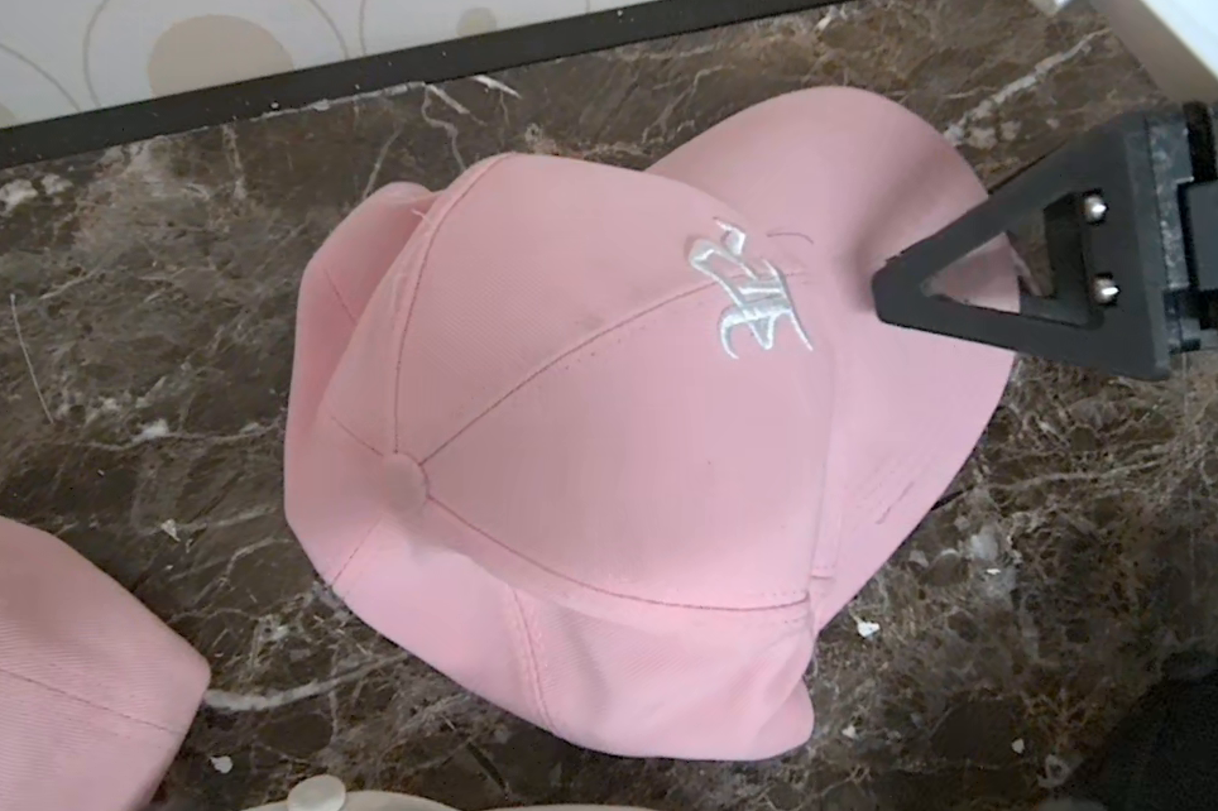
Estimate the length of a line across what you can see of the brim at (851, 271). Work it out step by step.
True size ~ 14.7 cm
Endpoints: (786, 95), (935, 499)
Apparent size = sqrt((935 - 786)**2 + (499 - 95)**2) = 431 px
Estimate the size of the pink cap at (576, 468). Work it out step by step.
True size ~ 22.3 cm
Endpoints: (456, 679), (789, 95)
Apparent size = sqrt((789 - 456)**2 + (679 - 95)**2) = 672 px
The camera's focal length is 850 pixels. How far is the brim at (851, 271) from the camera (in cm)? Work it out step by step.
Distance = focal length * true size / apparent size = 850 * 14.7 / 431 = 29.0 cm
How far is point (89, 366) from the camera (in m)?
0.299
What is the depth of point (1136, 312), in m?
0.230
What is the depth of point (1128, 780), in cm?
22.2
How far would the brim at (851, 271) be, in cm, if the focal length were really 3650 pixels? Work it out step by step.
Distance = focal length * true size / apparent size = 3650 * 14.7 / 431 = 124.5 cm
